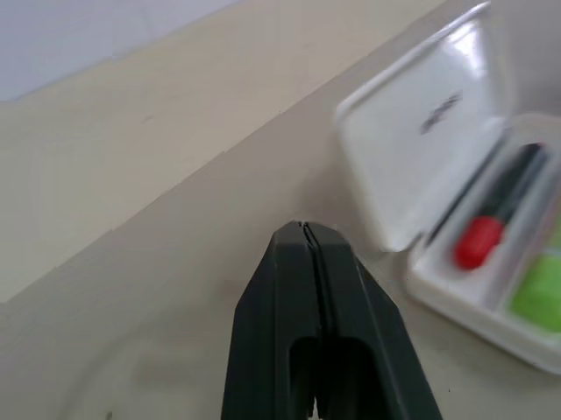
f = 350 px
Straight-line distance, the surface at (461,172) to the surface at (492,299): 9.1 cm.
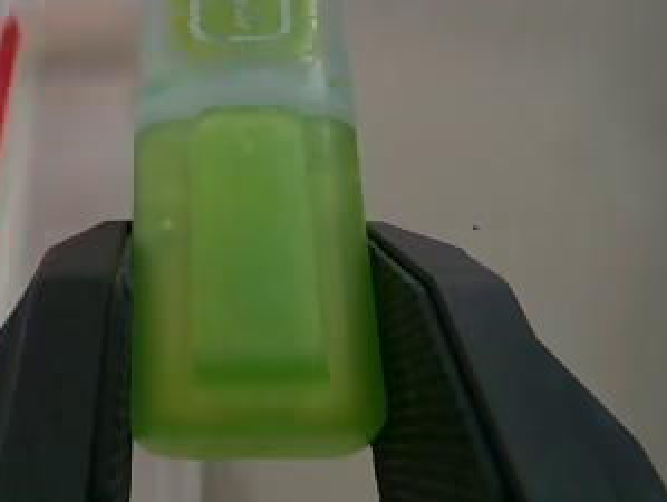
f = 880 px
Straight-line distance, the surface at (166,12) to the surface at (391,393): 5.6 cm.
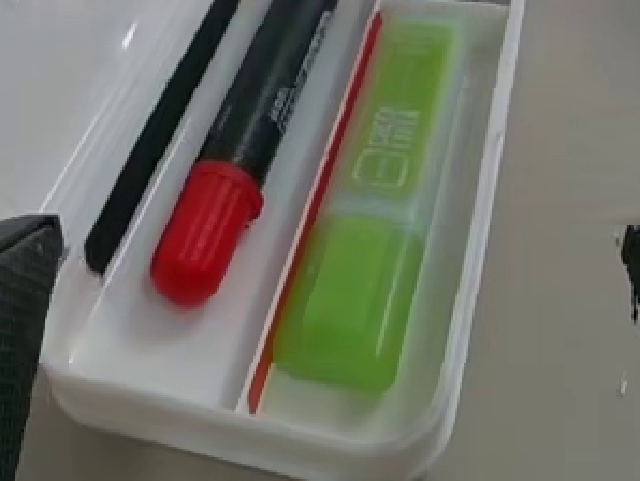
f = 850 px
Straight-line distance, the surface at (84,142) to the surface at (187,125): 3.4 cm.
